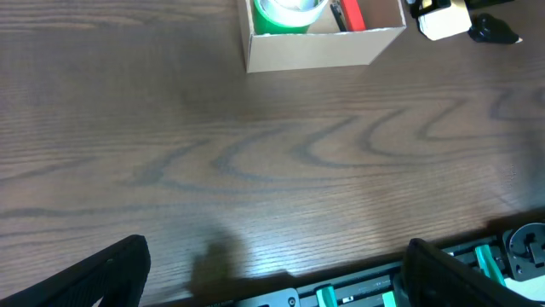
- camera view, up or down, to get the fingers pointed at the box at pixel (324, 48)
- Direction: up.
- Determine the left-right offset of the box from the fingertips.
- That's 6cm right.
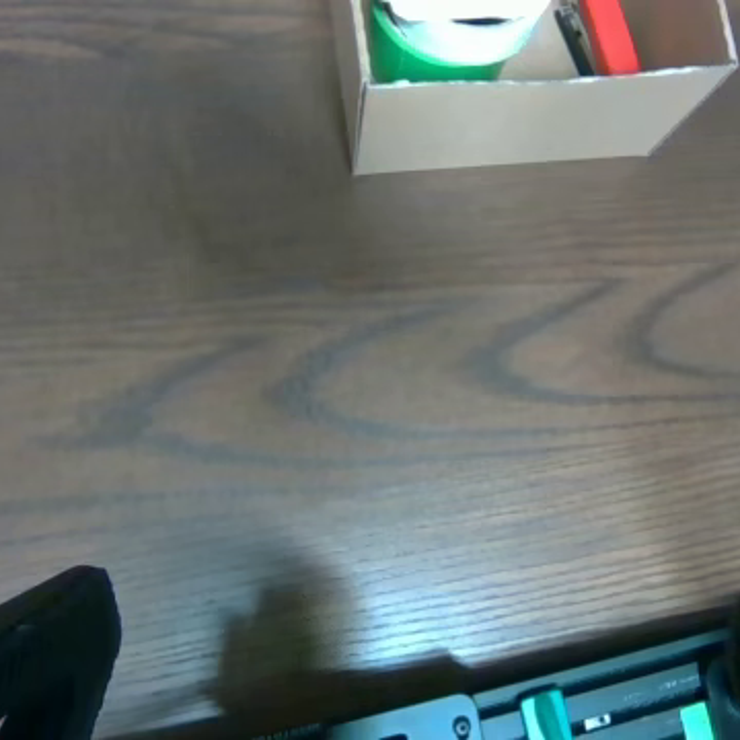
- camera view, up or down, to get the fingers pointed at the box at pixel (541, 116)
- Direction: up.
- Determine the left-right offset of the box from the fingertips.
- That's 6cm right.
